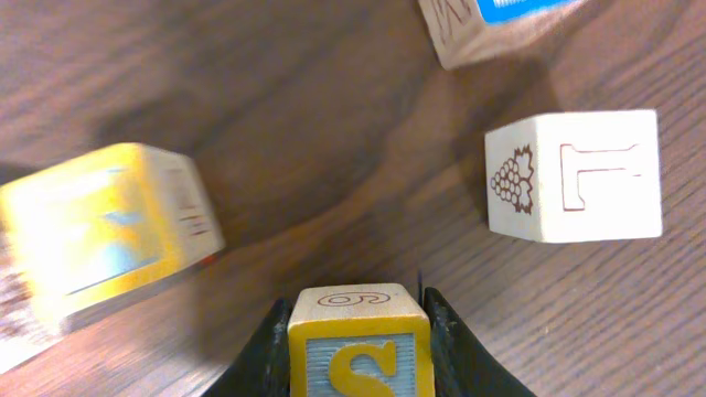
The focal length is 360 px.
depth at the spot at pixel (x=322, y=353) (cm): 7.4
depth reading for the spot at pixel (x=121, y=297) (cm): 10.5
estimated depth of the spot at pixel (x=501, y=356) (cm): 11.3
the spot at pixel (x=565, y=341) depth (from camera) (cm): 11.5
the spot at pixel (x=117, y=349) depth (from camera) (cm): 10.5
